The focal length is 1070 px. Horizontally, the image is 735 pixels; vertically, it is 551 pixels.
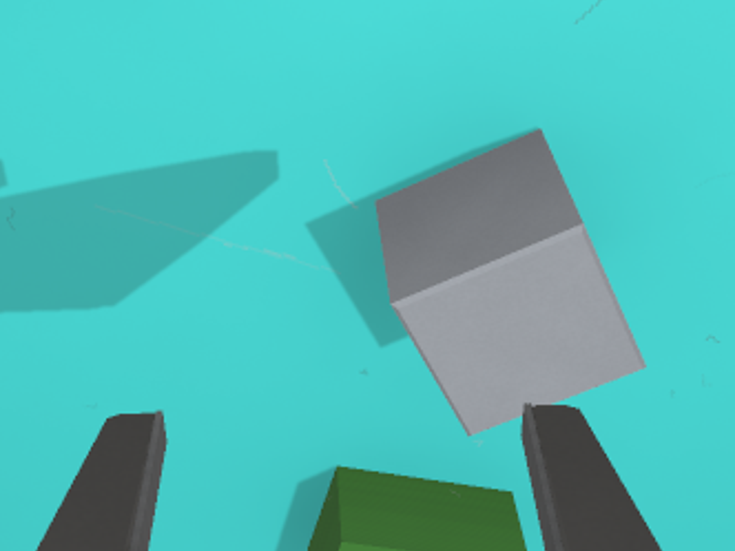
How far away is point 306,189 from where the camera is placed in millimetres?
216

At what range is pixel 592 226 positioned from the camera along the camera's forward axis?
227 millimetres

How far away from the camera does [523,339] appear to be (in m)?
0.196

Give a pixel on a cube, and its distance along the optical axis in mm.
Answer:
(503,286), 188 mm

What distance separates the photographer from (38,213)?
0.705ft

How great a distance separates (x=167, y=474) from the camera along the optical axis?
0.260m

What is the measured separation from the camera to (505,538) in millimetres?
258

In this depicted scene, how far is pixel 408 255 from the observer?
0.198 m

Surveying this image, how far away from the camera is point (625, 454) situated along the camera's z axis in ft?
0.876
